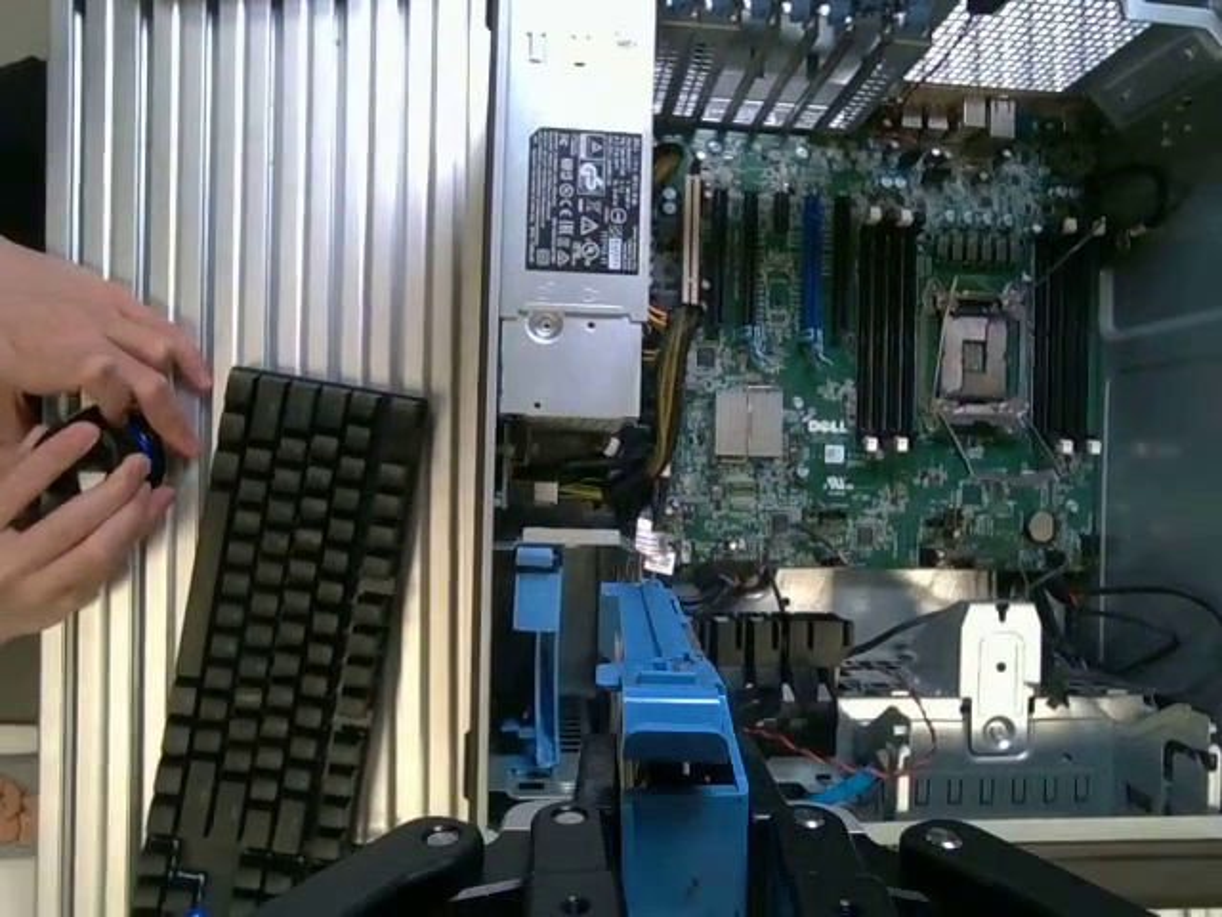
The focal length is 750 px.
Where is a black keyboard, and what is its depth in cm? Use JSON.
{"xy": [316, 463], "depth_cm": 45.6}
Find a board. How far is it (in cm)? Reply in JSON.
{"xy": [951, 501], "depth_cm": 50.2}
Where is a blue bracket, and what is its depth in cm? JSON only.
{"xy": [537, 591], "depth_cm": 34.4}
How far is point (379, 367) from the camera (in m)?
0.49
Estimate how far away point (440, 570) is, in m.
0.49
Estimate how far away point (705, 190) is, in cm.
48.3
